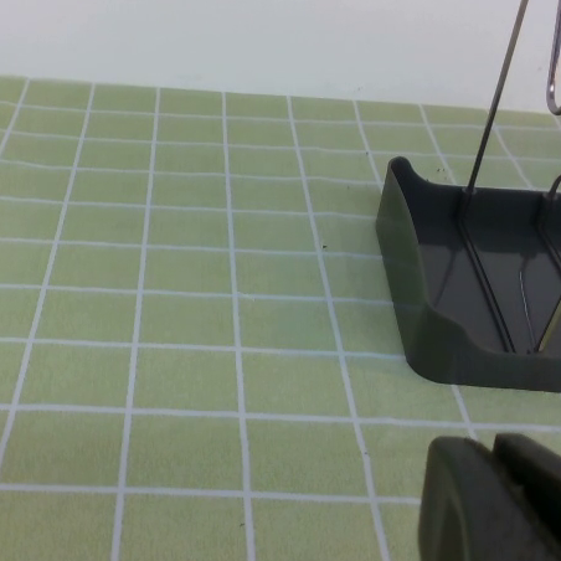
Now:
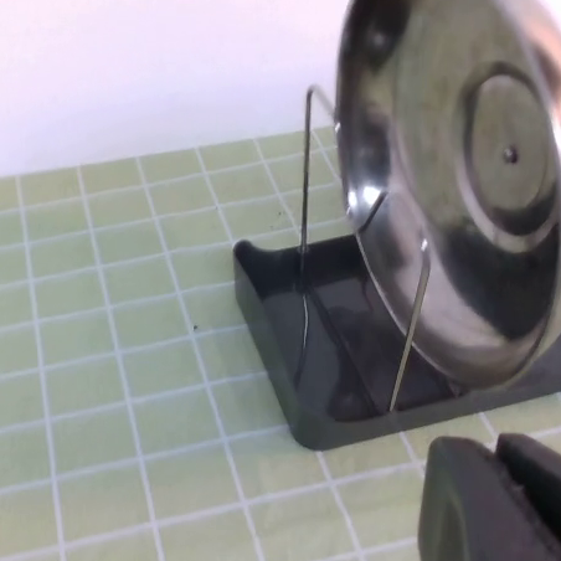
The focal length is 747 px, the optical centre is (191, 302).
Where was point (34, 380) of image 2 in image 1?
[134, 255]
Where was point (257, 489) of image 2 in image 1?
[374, 410]
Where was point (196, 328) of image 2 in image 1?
[325, 247]
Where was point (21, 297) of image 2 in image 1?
[138, 183]
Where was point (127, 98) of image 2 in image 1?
[296, 22]
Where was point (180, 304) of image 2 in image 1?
[311, 224]
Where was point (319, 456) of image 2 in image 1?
[457, 395]
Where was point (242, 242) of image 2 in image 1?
[400, 159]
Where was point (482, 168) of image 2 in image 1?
out of view
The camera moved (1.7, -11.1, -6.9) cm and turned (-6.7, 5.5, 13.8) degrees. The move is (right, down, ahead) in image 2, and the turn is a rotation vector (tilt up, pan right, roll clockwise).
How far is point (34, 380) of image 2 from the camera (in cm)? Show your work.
Same point in image 1: (134, 255)
Lens distortion: small
With the camera's turn undone = (134, 255) rotated by (6.7, -5.5, -13.8) degrees = (40, 190)
Disparity in y = 190 − 380 = -190 px
Pixels from centre = 190 − 302 = -112 px
Depth = (focal length × move down − pixels from centre × move ahead) / disparity = (747 × (-11.1) − (-112) × (-6.9)) / (-190) = (-8291.7 − 772.8) / (-190) = -9064.5 / (-190) = 47.7 cm
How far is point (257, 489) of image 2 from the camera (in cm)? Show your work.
Same point in image 1: (374, 410)
Lens distortion: small
With the camera's turn undone = (374, 410) rotated by (6.7, -5.5, -13.8) degrees = (309, 285)
Disparity in y = 285 − 489 = -204 px
Pixels from centre = 285 − 302 = -17 px
Depth = (focal length × move down − pixels from centre × move ahead) / disparity = (747 × (-11.1) − (-17) × (-6.9)) / (-204) = (-8291.7 − 117.3) / (-204) = -8409 / (-204) = 41.2 cm
